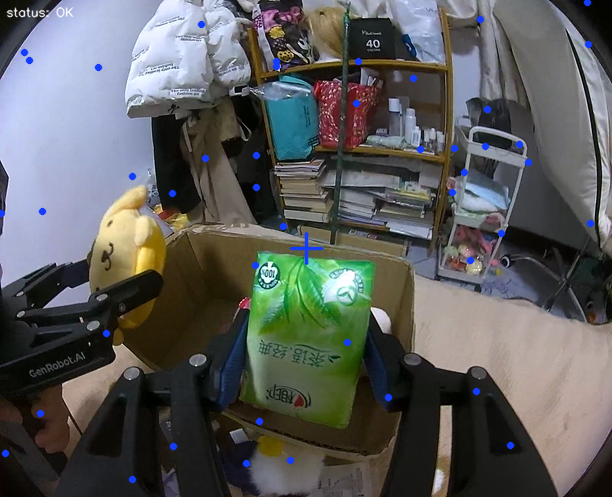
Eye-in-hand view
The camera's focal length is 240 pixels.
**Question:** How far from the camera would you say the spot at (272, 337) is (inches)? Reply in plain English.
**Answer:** 3.7 inches, roughly.

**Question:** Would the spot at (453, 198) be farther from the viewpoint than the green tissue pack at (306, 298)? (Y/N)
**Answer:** Y

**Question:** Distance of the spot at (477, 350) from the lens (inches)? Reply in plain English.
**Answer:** 7.9 inches, roughly.

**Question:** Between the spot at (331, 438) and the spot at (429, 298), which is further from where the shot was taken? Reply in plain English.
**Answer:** The spot at (429, 298), by depth.

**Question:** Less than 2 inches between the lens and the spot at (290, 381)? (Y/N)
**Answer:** N

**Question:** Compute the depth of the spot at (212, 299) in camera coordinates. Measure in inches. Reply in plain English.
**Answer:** 11.9 inches, roughly.

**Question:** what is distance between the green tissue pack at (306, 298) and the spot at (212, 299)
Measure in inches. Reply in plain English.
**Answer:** It comes to 9.8 inches.

